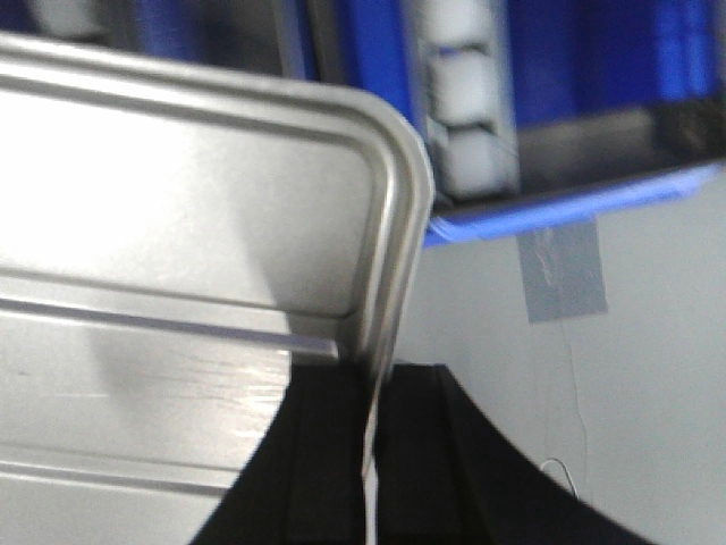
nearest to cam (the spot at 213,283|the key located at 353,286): Not visible.
